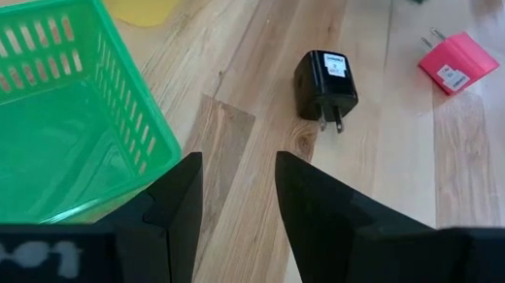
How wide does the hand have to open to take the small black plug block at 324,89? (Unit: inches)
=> About 1.6 inches
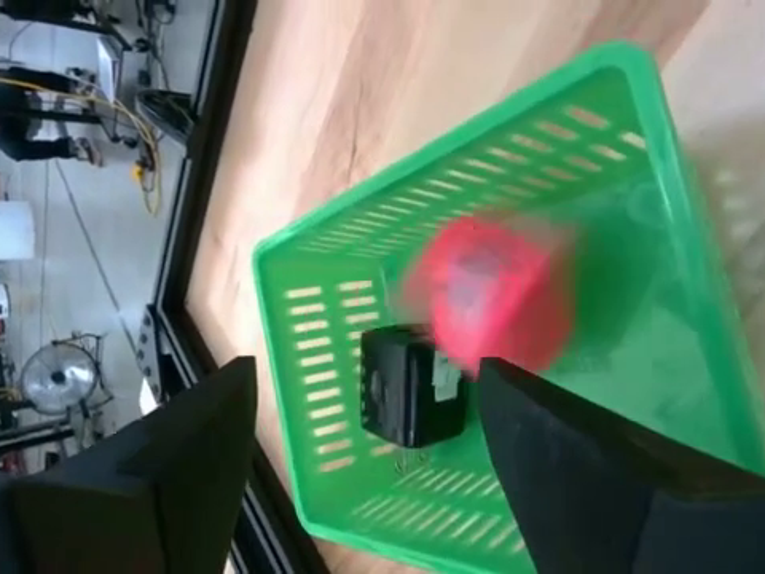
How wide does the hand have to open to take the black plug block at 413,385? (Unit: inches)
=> About 1.6 inches
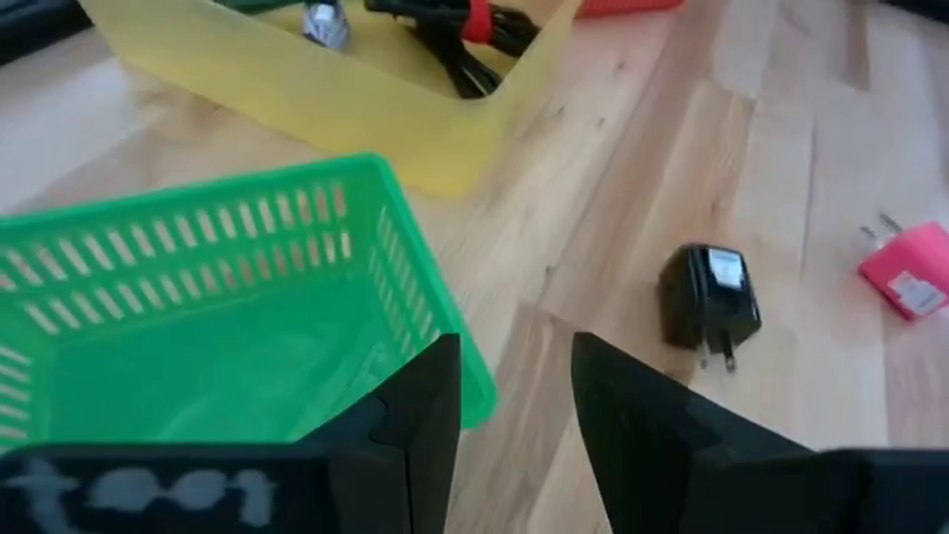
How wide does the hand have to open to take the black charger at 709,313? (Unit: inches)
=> About 1.9 inches
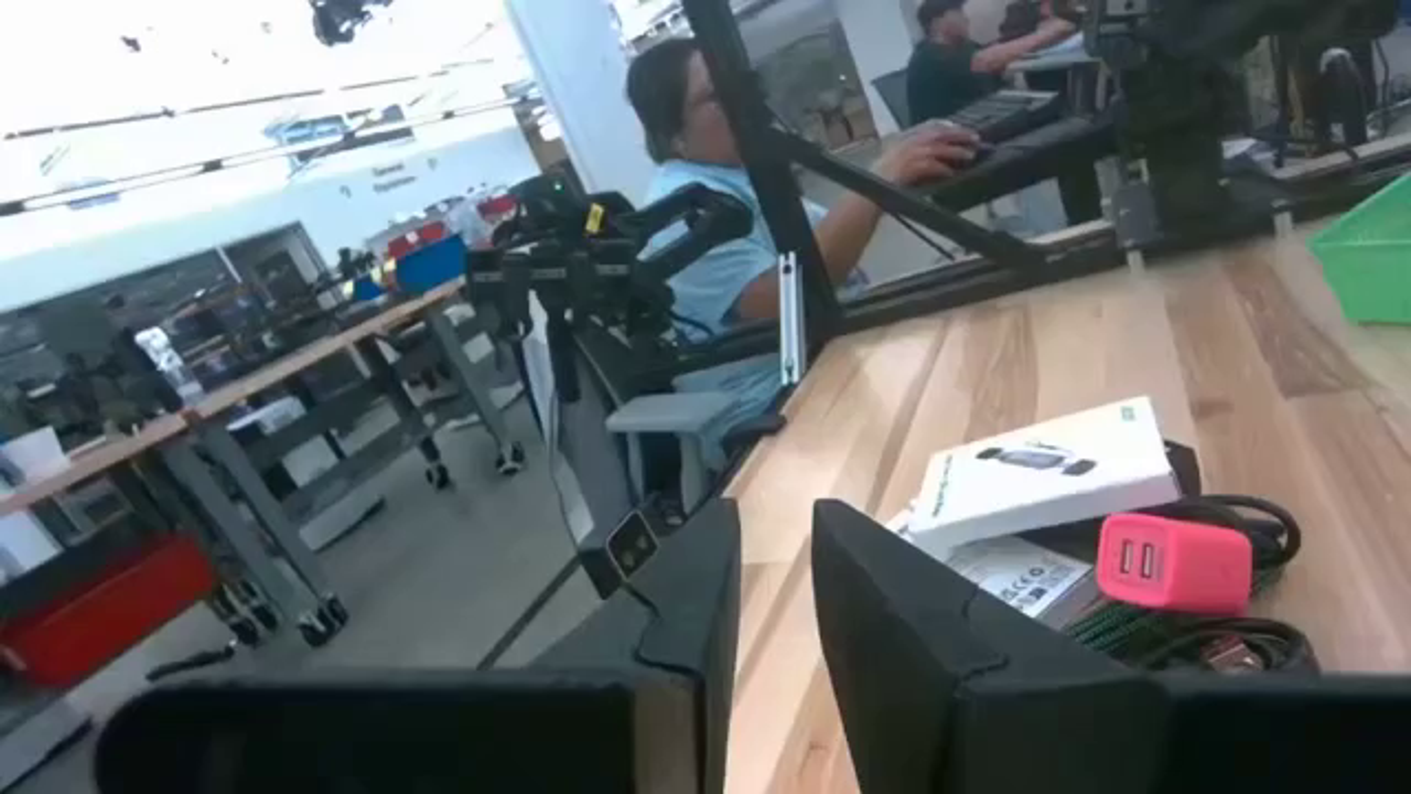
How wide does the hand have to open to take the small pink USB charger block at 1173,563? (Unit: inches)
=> About 1.3 inches
